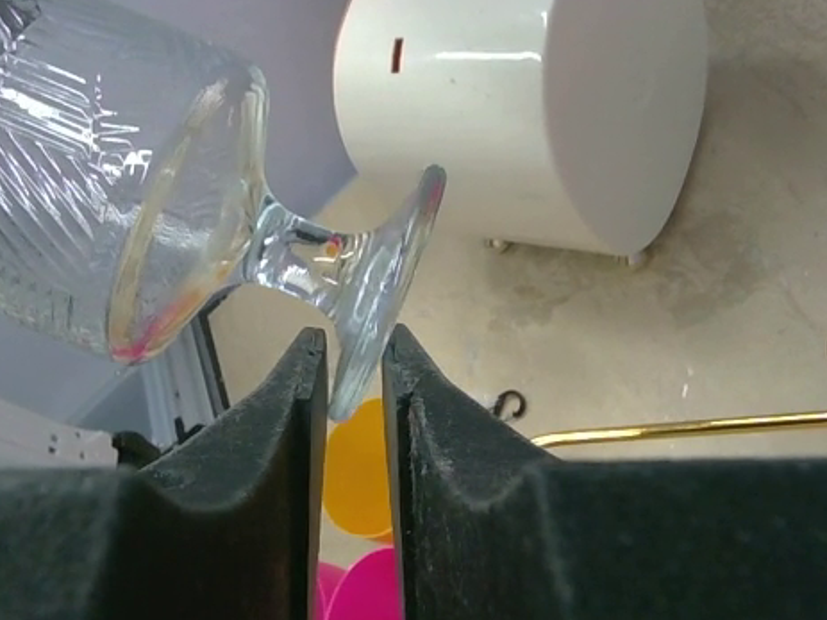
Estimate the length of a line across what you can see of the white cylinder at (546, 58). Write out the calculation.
True size: about 27.5 cm
Edge pixels: (337, 37), (703, 74)
Size in pixels = sqrt((703 - 337)^2 + (74 - 37)^2) = 368 px
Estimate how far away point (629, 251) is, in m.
0.485
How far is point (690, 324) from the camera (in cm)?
50.0
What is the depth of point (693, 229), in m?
0.531
